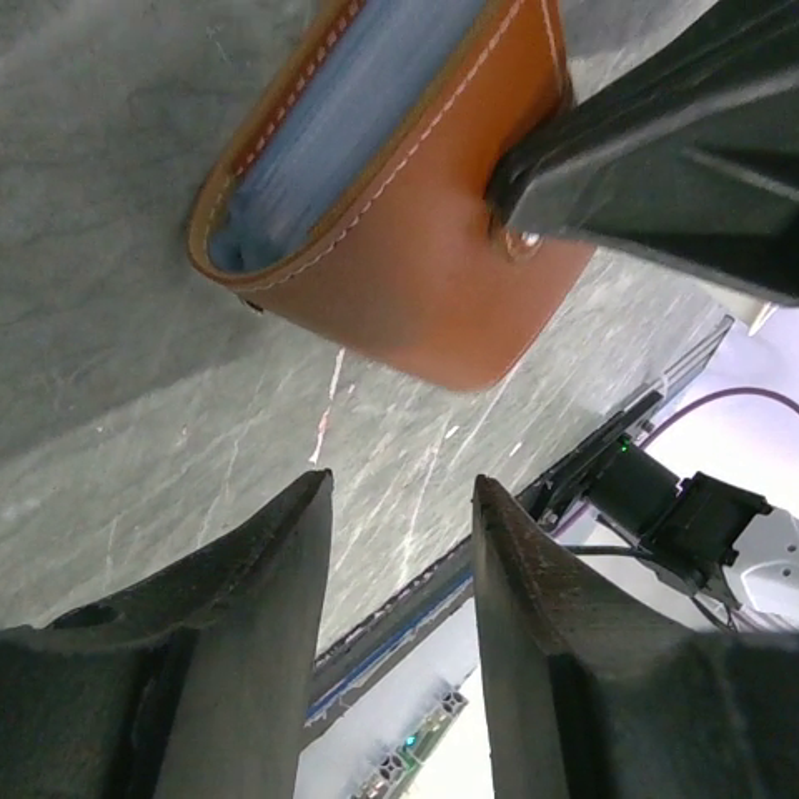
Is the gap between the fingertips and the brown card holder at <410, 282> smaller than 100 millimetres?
yes

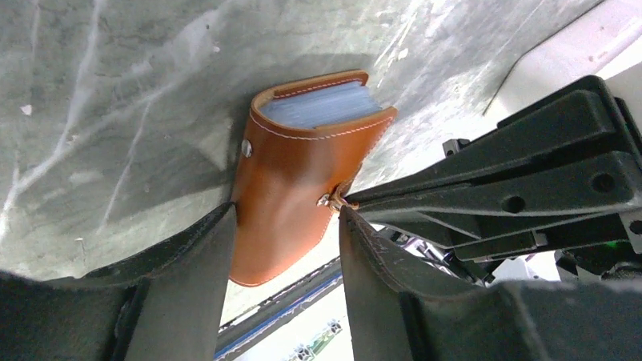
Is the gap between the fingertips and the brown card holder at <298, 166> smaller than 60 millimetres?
yes

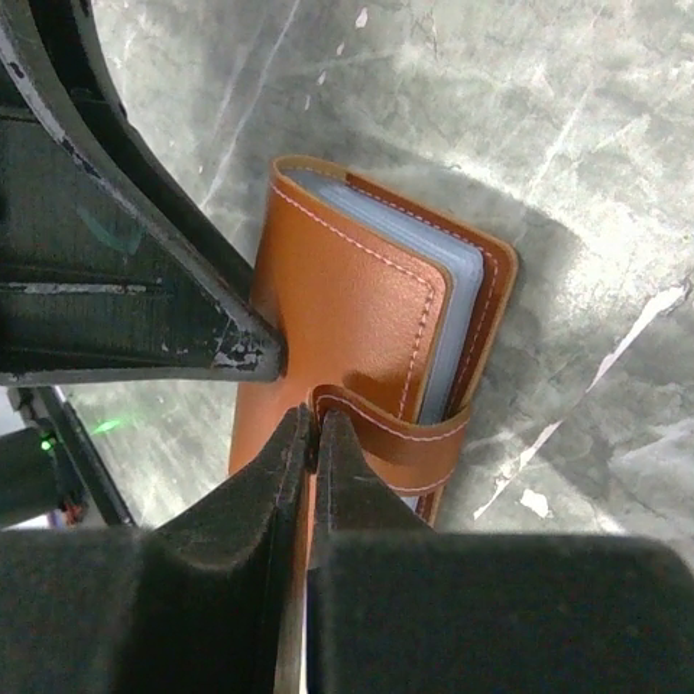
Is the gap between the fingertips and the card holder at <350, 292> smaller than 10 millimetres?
no

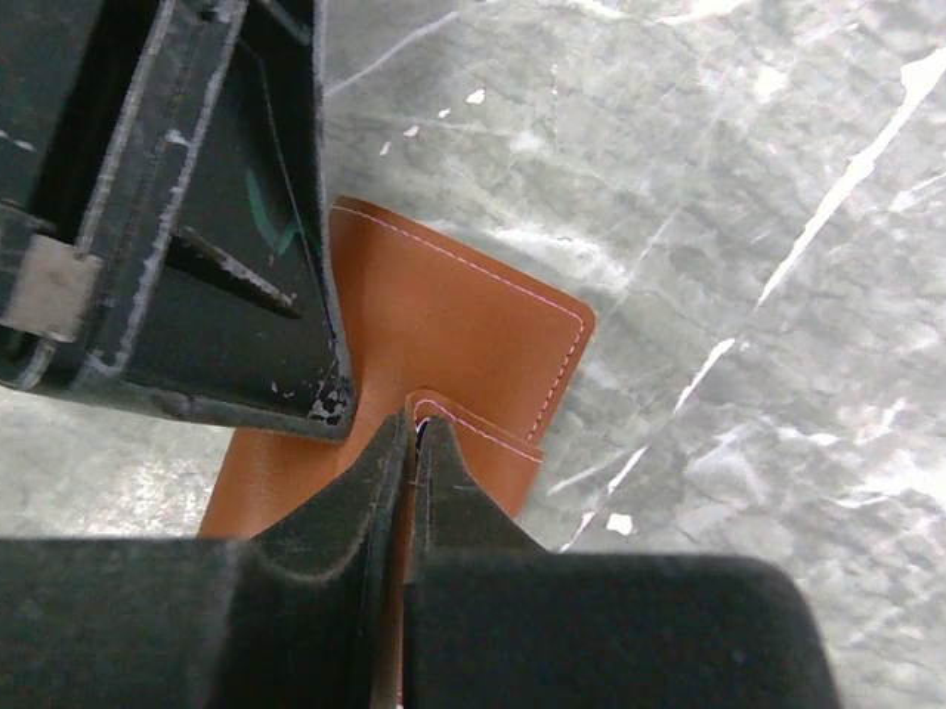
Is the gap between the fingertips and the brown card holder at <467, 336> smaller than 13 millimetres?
no

